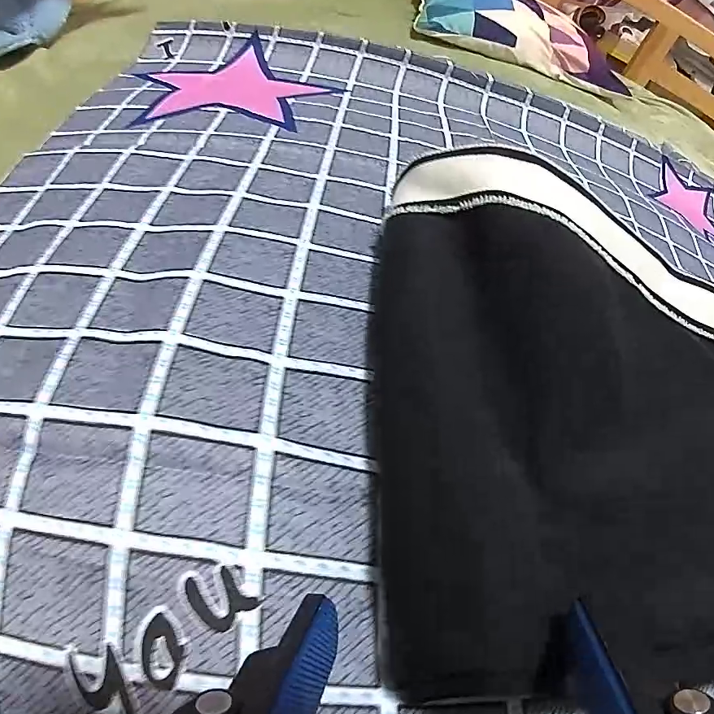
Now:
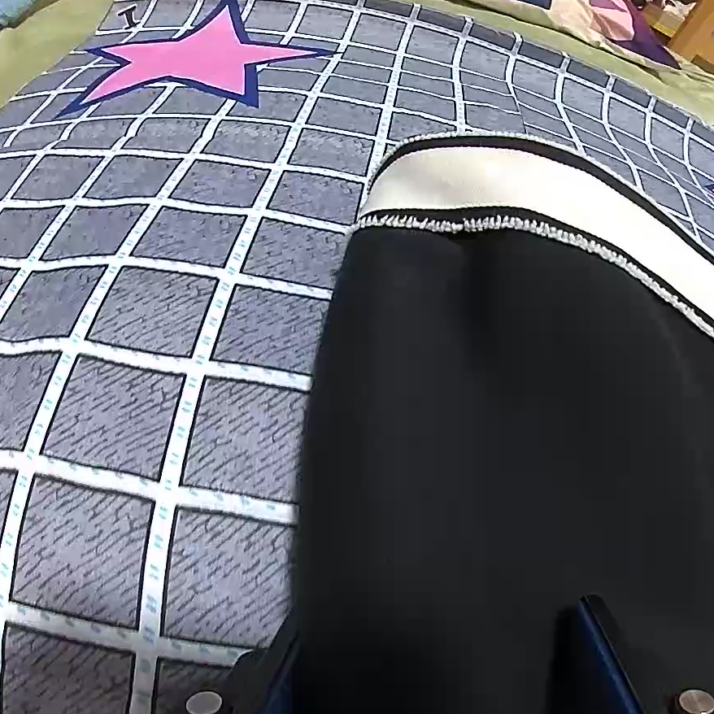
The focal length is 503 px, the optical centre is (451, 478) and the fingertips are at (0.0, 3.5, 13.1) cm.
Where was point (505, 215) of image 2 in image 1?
[487, 195]
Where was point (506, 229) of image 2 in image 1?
[488, 204]
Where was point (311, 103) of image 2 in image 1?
[337, 132]
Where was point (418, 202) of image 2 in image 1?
[429, 196]
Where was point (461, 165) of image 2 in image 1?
[461, 174]
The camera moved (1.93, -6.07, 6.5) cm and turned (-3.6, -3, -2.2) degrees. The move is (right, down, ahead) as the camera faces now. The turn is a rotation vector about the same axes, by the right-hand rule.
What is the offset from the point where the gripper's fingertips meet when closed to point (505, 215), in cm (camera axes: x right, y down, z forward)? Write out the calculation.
In image 1: (487, 195)
Lens distortion: too large to triangulate
Estimated depth ≈ 15.0 cm
Right of the camera ≈ 1.8 cm
Down from the camera ≈ -8.7 cm
Offset = (right, down, depth) − fingertips = (1.8, -8.7, 15.0) − (0.0, 3.5, 13.1) = (1.8, -12.2, 1.9) cm
Between the fingers? no
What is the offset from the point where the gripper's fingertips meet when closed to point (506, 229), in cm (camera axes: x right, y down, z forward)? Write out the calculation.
In image 1: (488, 204)
Lens distortion: too large to triangulate
Estimated depth ≈ 14.8 cm
Right of the camera ≈ 1.8 cm
Down from the camera ≈ -8.1 cm
Offset = (right, down, depth) − fingertips = (1.8, -8.1, 14.8) − (0.0, 3.5, 13.1) = (1.8, -11.6, 1.7) cm
Between the fingers? no
